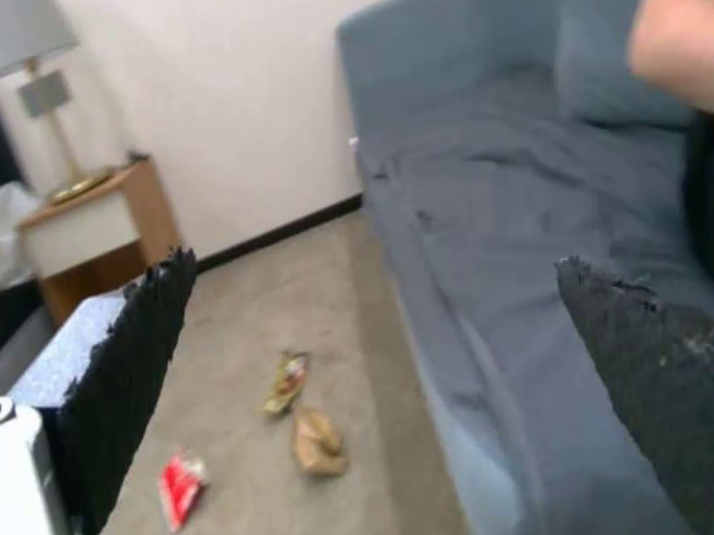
<question>So how far away from us is pixel (4, 349) in this picture in feet?</question>
<answer>about 4.5 feet</answer>
<question>Depth of pixel (263, 110) from the viewer in feet?</question>
<answer>about 5.7 feet</answer>
<question>i need the depth for pixel (69, 208)
(in feet)</question>
<answer>about 4.7 feet</answer>
<question>whats closer to the camera pixel (591, 127) or pixel (417, 259)</question>
<answer>pixel (417, 259)</answer>
<question>Checking: how far is pixel (96, 313) from my camera right now in feet?</question>
<answer>about 0.3 feet</answer>
